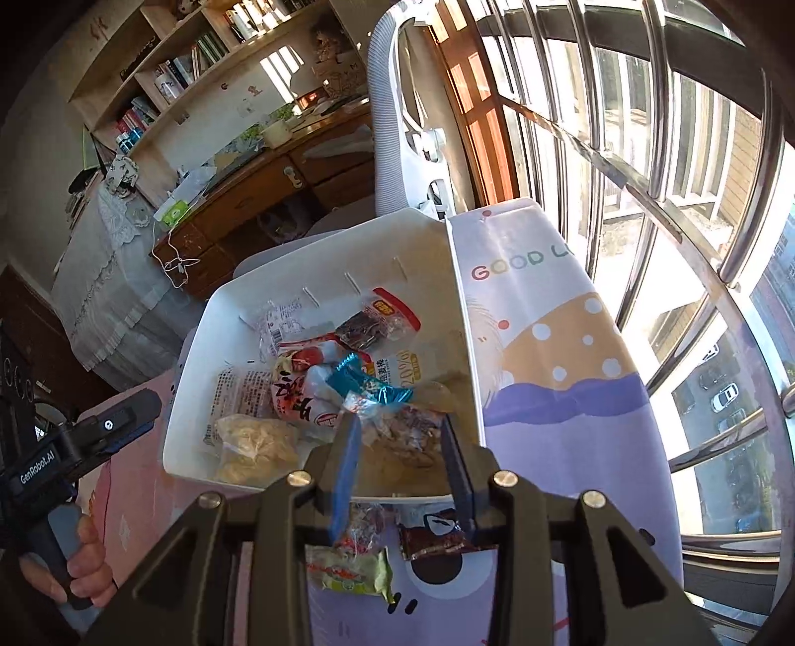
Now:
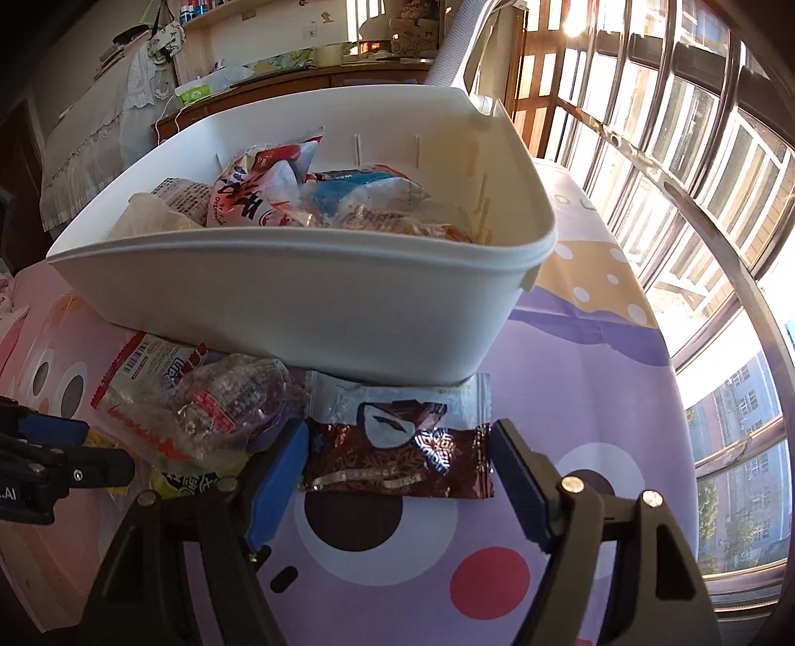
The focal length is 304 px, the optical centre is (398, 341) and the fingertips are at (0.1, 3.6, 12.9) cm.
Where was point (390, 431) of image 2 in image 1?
[442, 526]
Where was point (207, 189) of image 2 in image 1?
[260, 379]
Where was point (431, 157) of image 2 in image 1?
[414, 269]
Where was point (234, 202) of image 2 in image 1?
[291, 407]
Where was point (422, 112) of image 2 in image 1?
[390, 238]
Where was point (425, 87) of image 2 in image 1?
[384, 217]
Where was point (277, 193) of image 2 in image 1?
[319, 393]
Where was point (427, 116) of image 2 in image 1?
[395, 239]
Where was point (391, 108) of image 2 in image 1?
[364, 244]
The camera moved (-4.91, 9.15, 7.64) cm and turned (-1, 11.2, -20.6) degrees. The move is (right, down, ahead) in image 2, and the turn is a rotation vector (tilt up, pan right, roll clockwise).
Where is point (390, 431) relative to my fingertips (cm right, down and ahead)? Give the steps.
In image 1: (442, 526)
Lens distortion: too large to triangulate
Estimated depth ~ 11.1 cm
Right of the camera = (x - centre x) * depth / focal length = (390 - 398) * 11.1 / 304 = -0.3 cm
Down from the camera = (y - centre y) * depth / focal length = (431 - 341) * 11.1 / 304 = 3.3 cm
From the fingertips = (right, down, depth) - fingertips = (-0.3, 3.3, 11.1) - (0.1, 3.6, 12.9) = (-0.4, -0.3, -1.8) cm
Between the fingers? yes
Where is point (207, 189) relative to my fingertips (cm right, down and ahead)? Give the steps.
In image 1: (260, 379)
Lens distortion: too large to triangulate
Estimated depth ~ 18.4 cm
Right of the camera ~ -15.2 cm
Down from the camera ~ -12.1 cm
From the fingertips = (right, down, depth) - fingertips = (-15.2, -12.1, 18.4) - (0.1, 3.6, 12.9) = (-15.3, -15.7, 5.5) cm
Between the fingers? no
